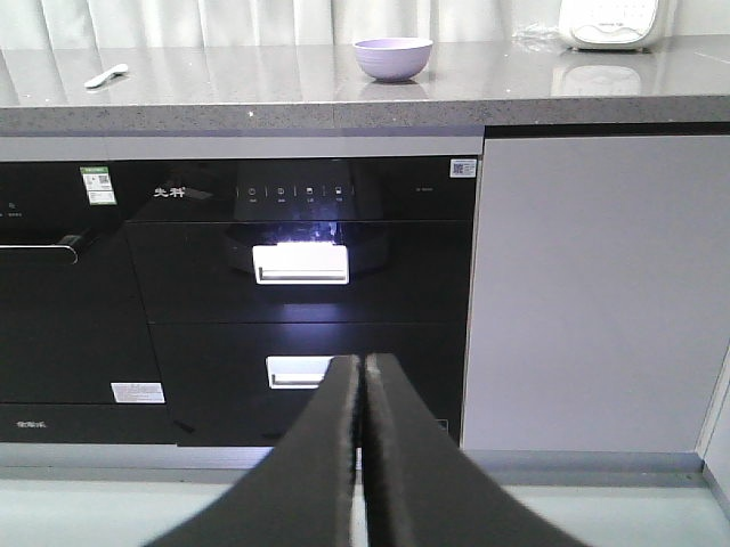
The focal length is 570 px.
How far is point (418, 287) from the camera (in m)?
1.000
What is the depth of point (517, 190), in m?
0.902
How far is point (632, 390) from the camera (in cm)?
107.8
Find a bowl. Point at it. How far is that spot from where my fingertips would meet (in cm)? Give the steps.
Where the fingertips would meet: pixel (363, 398), depth ~ 12.0 cm
Bowl: pixel (389, 59), depth ~ 90.5 cm
Forward = object depth - fingertip depth = 90.5 - 12.0 = 78.5 cm
Right of the fingertips ~ 4.2 cm
Down from the fingertips ~ -34.5 cm
Total distance = sqrt(forward**2 + right**2 + down**2) = sqrt(78.5**2 + 4.2**2 + (-34.5)**2) = 85.8 cm
